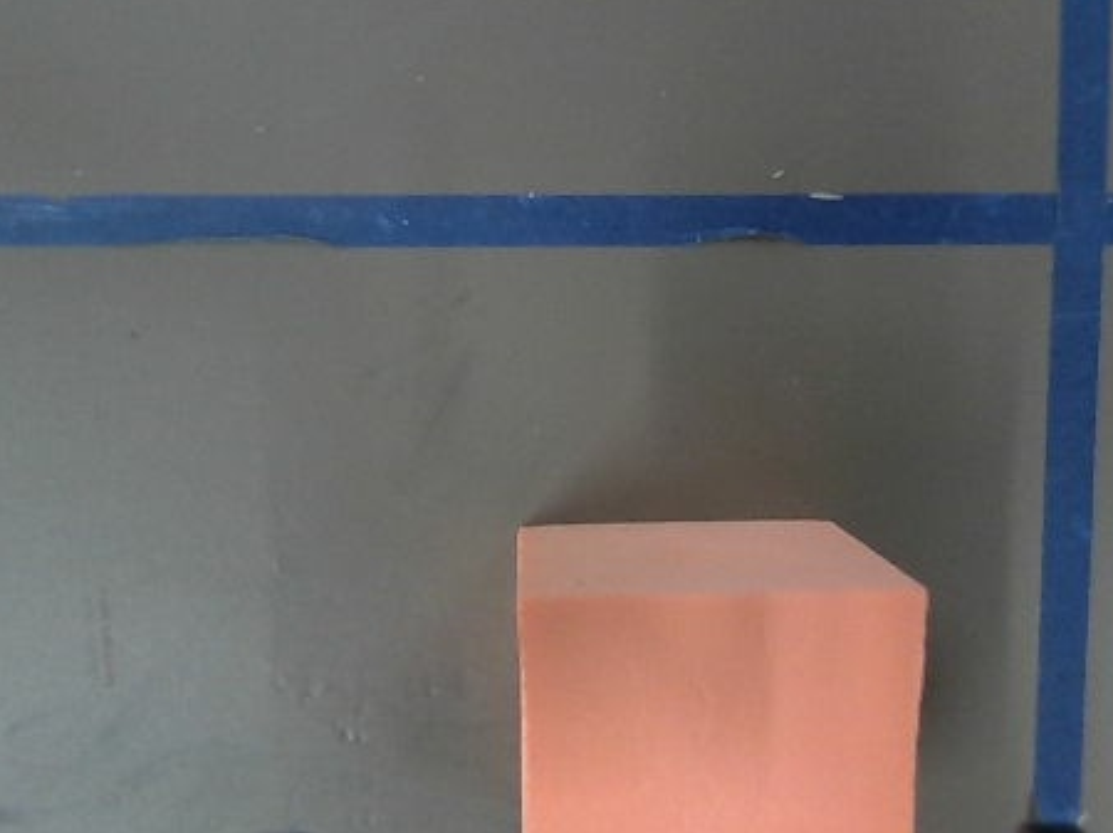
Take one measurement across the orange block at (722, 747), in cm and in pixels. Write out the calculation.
True size: about 5.8 cm
Edges: (522, 750), (913, 745)
Apparent size = sqrt((913 - 522)^2 + (750 - 745)^2) = 391 px
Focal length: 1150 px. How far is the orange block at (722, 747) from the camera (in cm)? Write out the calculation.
Depth = focal length * true size / apparent size = 1150 * 5.8 / 391 = 17.1 cm
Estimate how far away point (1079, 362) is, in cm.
22.3
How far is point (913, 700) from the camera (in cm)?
17.1
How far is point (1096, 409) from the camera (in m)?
0.224
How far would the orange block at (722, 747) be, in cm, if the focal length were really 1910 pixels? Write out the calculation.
Depth = focal length * true size / apparent size = 1910 * 5.8 / 391 = 28.3 cm
